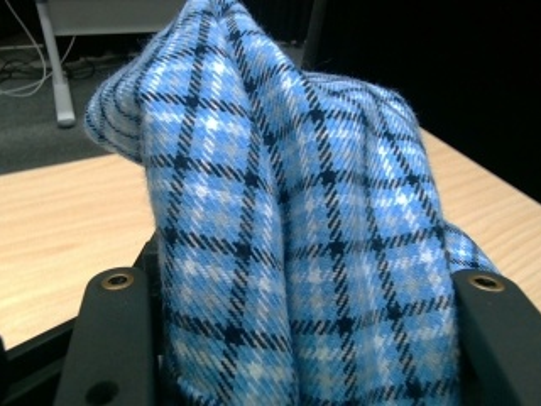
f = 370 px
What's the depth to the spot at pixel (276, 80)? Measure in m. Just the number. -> 0.062
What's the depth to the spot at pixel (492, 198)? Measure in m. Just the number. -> 0.421
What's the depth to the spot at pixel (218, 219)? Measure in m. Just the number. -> 0.057
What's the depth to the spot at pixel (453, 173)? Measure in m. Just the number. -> 0.450
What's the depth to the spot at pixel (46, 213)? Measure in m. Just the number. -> 0.305
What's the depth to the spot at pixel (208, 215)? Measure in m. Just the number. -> 0.057
